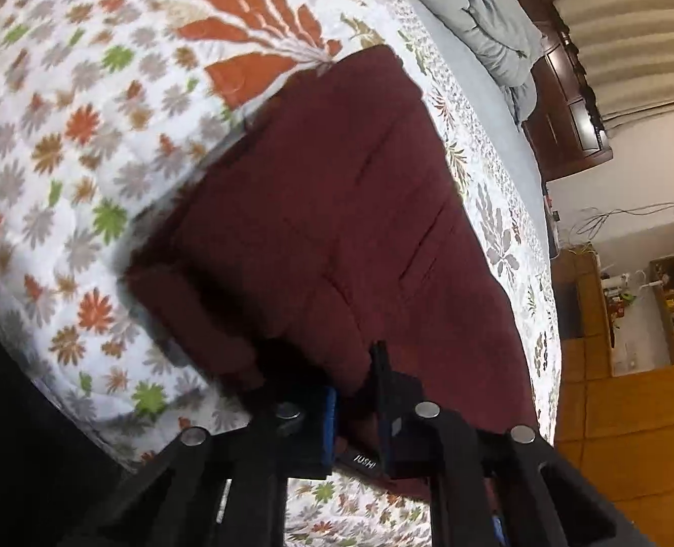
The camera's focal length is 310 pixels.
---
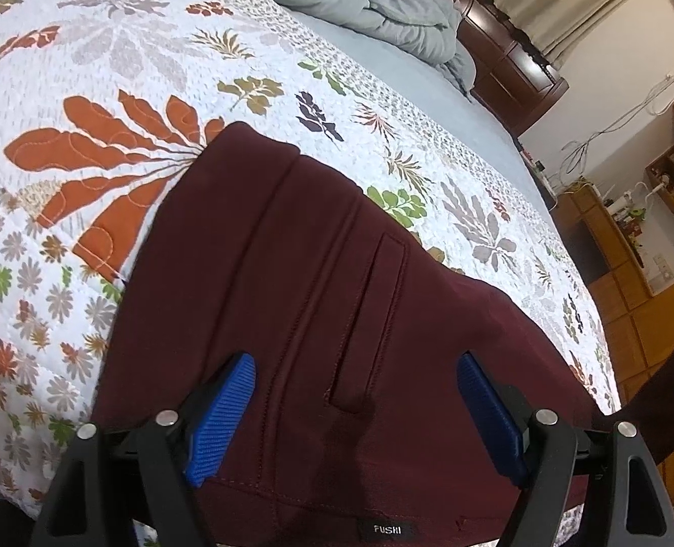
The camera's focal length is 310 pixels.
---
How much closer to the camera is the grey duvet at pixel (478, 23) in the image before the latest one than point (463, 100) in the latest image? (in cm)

37.6 cm

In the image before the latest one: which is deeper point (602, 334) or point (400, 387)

point (602, 334)

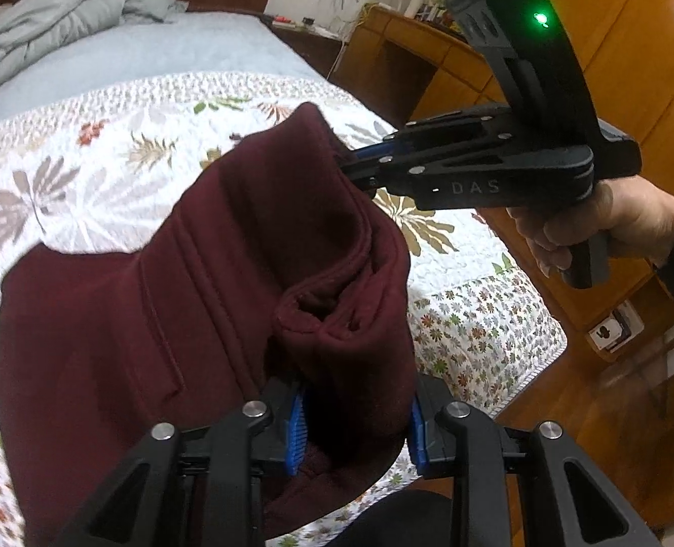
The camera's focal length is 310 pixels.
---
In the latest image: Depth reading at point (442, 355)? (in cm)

roughly 28.4 cm

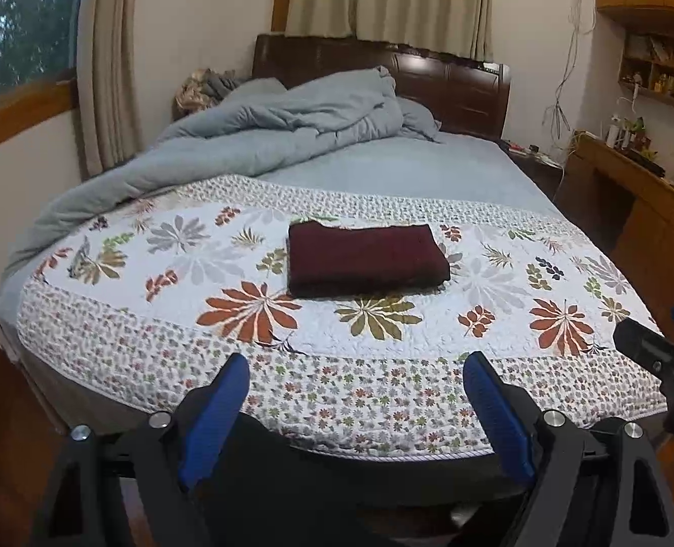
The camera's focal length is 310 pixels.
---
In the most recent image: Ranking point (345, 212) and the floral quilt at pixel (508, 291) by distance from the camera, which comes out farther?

point (345, 212)

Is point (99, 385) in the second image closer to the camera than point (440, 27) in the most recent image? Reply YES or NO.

YES

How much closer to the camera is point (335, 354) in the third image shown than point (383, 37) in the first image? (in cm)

20.8 cm

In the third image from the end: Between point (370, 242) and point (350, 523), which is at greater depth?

point (370, 242)

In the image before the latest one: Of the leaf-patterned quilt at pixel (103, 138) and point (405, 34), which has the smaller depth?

the leaf-patterned quilt at pixel (103, 138)

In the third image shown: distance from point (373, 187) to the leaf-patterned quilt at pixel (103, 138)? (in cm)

roughly 42.9 cm

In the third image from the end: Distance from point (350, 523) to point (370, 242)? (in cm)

roughly 14.5 cm

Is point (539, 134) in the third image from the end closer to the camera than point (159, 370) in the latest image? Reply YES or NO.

NO

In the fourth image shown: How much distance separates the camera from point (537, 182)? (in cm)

roughly 186.0 cm

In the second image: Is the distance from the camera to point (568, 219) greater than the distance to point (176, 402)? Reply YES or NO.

YES

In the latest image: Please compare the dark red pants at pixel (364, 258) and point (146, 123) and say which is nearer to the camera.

the dark red pants at pixel (364, 258)

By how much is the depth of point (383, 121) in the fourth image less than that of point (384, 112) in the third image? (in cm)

44.3 cm

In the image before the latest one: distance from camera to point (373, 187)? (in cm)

roughly 16.1 cm

